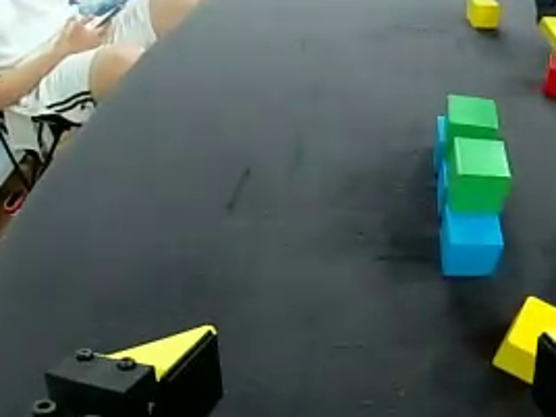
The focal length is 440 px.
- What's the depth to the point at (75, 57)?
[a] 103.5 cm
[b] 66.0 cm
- a
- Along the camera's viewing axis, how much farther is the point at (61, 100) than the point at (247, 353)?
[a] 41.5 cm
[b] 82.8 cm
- b
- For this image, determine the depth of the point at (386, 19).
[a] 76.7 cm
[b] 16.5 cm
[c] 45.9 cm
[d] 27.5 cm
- c
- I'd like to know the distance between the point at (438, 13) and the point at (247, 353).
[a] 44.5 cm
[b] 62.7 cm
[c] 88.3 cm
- a
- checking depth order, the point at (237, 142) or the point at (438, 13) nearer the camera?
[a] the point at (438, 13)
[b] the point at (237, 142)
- b
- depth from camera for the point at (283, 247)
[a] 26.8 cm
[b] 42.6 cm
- a
